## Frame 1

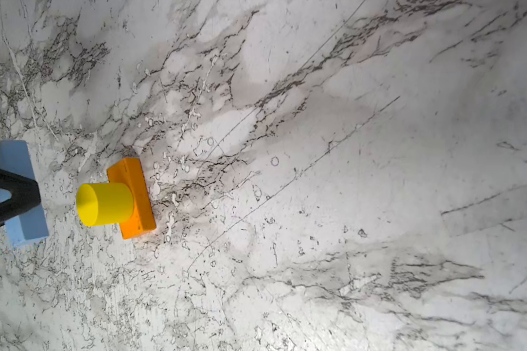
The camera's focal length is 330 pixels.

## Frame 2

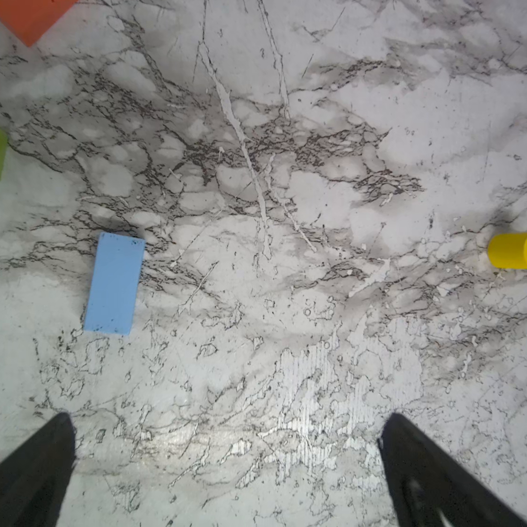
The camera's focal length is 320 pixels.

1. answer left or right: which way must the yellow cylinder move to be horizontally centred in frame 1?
right
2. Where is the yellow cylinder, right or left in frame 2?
right
